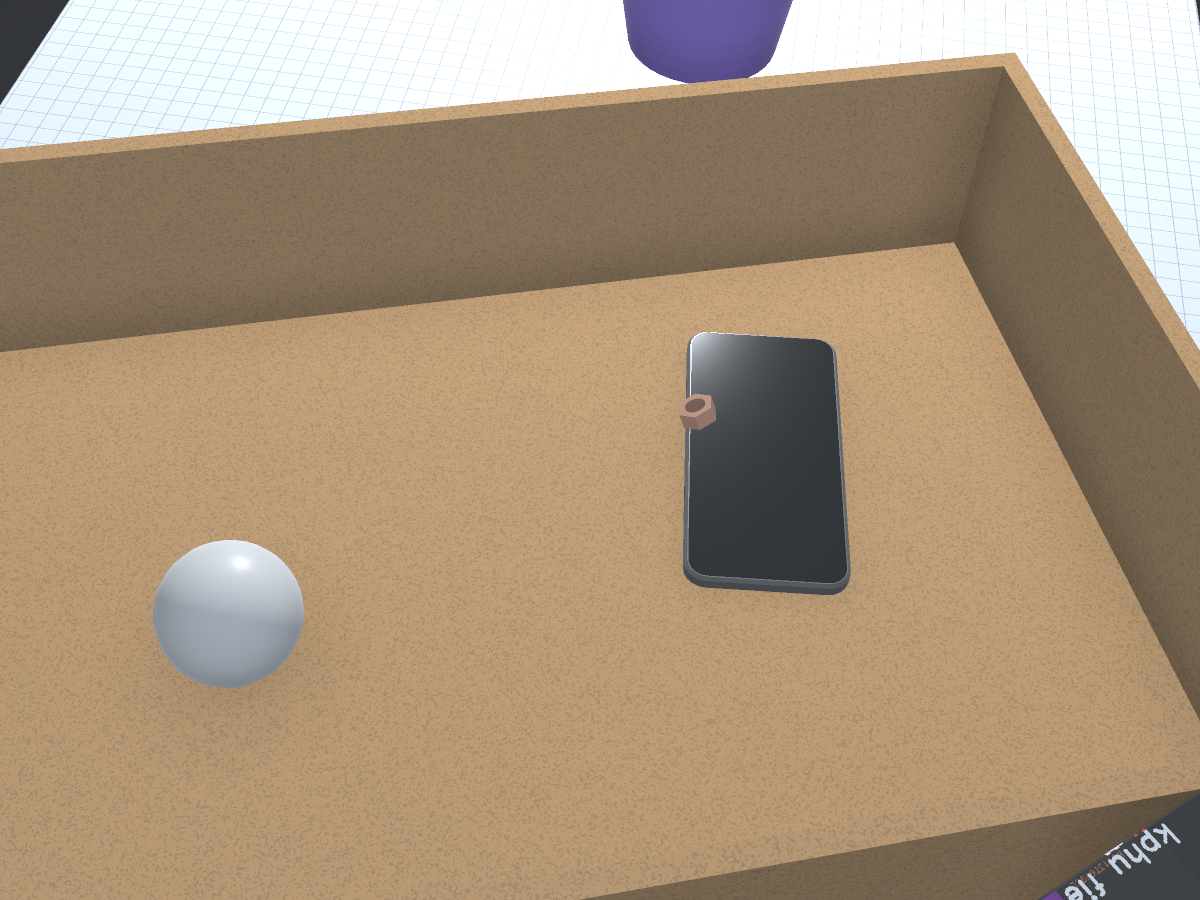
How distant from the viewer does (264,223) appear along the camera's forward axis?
0.76 meters

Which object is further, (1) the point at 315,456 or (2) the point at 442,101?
(2) the point at 442,101

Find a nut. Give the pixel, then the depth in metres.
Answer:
(697, 411), 0.757 metres

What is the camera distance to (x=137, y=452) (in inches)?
29.61

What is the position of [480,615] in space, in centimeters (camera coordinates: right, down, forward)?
(-5.3, 7.3, 69.9)

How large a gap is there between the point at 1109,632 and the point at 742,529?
6.69 inches

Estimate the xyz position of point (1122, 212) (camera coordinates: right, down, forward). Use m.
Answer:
(0.298, -0.135, 0.898)

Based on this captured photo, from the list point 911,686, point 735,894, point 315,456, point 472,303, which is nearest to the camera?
point 735,894

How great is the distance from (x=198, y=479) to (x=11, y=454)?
9.1 cm

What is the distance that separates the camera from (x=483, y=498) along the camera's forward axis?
742 millimetres

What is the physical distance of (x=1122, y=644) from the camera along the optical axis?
2.303 feet

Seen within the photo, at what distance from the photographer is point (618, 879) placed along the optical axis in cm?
49.6

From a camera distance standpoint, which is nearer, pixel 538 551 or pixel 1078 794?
pixel 1078 794

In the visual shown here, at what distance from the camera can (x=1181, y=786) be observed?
0.53 meters

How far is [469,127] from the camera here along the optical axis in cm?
74.4

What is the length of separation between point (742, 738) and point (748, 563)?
0.282ft

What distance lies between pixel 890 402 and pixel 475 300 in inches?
8.71

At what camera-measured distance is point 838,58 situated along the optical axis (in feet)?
3.23
